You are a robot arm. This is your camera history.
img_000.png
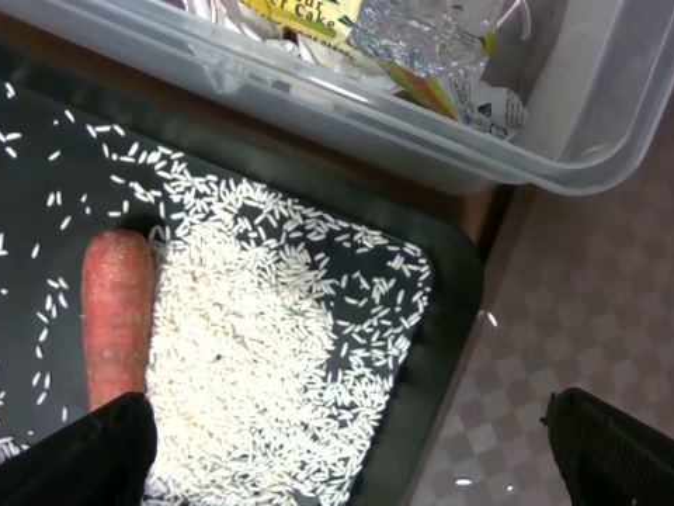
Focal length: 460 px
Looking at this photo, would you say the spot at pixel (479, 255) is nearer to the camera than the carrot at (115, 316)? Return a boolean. false
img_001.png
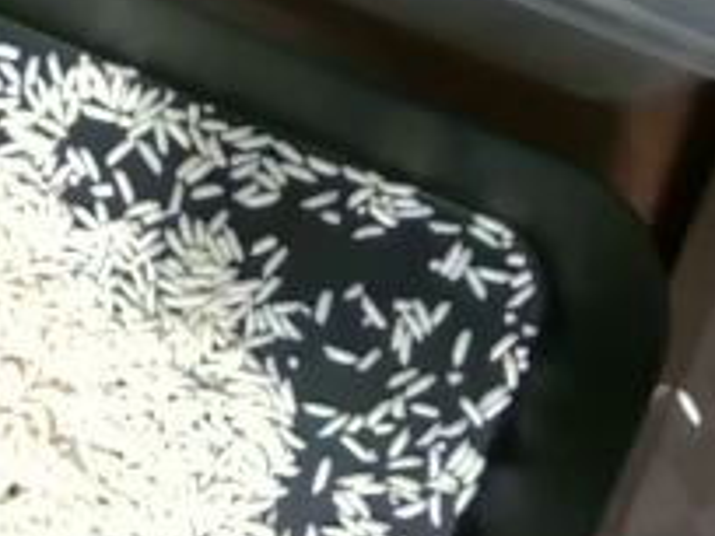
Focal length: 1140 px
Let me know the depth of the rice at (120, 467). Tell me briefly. Along the camera's viewing axis, the rice at (120, 467) is 0.210 meters out.
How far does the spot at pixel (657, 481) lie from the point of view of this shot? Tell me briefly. The distance from the camera to the spot at pixel (657, 481) is 0.221 meters.
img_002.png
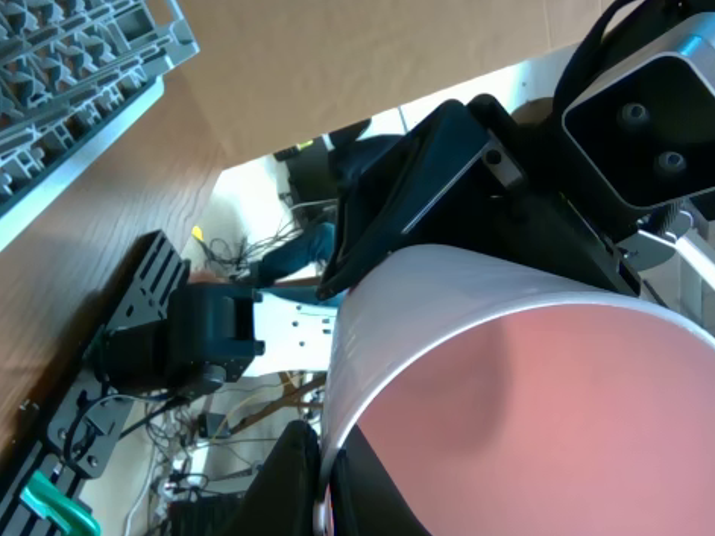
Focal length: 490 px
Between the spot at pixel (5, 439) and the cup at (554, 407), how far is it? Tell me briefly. The 3D distance between the cup at (554, 407) and the spot at pixel (5, 439) comes to 0.387 meters.
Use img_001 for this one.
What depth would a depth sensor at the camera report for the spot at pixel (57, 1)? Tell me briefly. The spot at pixel (57, 1) sits 0.209 meters from the camera.
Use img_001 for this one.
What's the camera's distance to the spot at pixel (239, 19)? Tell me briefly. The spot at pixel (239, 19) has a depth from the camera of 0.211 meters.
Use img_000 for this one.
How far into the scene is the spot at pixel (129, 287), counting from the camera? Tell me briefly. The spot at pixel (129, 287) sits 0.185 meters from the camera.
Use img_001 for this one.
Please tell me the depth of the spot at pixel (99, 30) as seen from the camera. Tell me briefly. The spot at pixel (99, 30) lies at roughly 0.210 meters from the camera.
